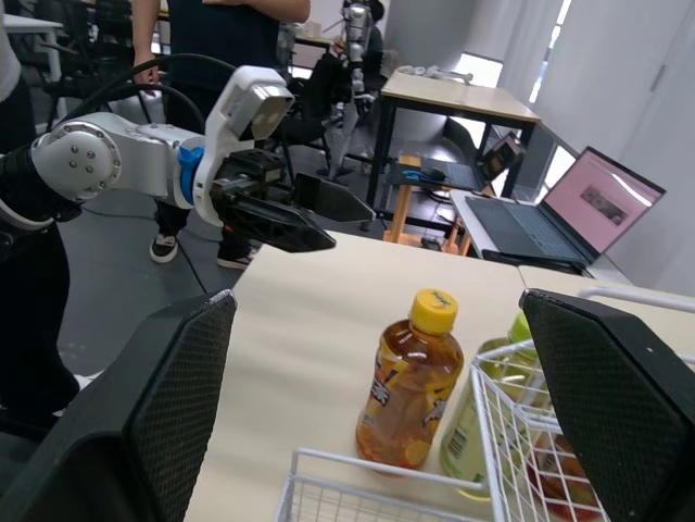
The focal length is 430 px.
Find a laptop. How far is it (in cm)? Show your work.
Position in the image: (599, 198)
Endpoints: (496, 245), (648, 180)
Size in the image = √((648 − 496)² + (245 − 180)²) = 165 px
Actual size ≈ 36.3 cm
Distance from the camera = focal length × actual size ÷ size in the image = 430 × 36.3 ÷ 165 = 94.6 cm
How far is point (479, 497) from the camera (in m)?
0.33
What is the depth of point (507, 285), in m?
0.62
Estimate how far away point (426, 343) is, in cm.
29.4
